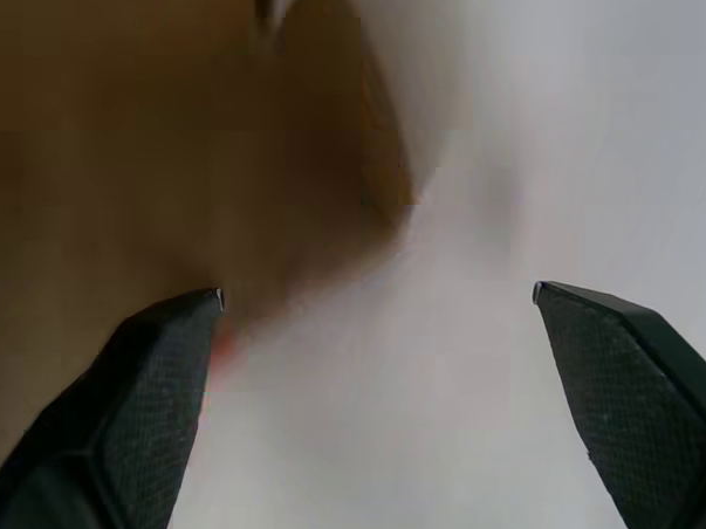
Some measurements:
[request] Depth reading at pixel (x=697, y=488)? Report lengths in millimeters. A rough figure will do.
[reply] ~57 mm
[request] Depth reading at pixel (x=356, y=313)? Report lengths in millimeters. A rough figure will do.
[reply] ~116 mm
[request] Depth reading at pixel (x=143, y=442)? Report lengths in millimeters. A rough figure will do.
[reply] ~63 mm
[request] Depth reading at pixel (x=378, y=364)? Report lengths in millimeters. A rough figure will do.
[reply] ~116 mm
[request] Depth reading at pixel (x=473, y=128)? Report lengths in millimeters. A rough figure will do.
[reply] ~127 mm
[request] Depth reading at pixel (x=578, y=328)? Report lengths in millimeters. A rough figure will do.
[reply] ~84 mm
